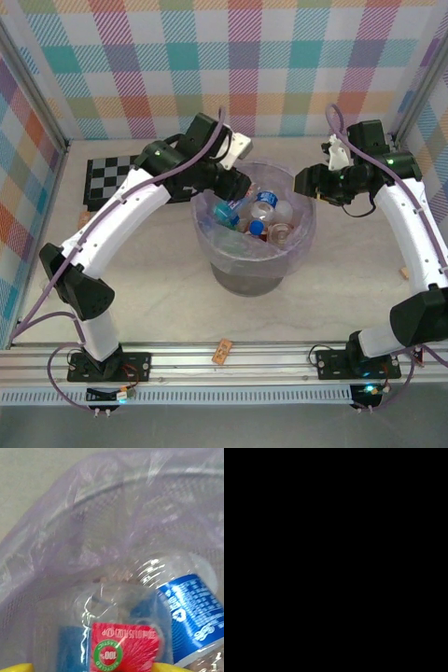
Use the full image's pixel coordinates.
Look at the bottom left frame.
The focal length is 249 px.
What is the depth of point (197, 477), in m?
0.127
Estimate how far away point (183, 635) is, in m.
0.134
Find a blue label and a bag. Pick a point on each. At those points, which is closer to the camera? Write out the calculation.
Blue label: at (195, 614), depth ≈ 13.6 cm
Bag: at (51, 544), depth ≈ 10.1 cm
Compare the depths: 10.1 < 13.6
Closer: bag
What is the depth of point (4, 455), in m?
0.438
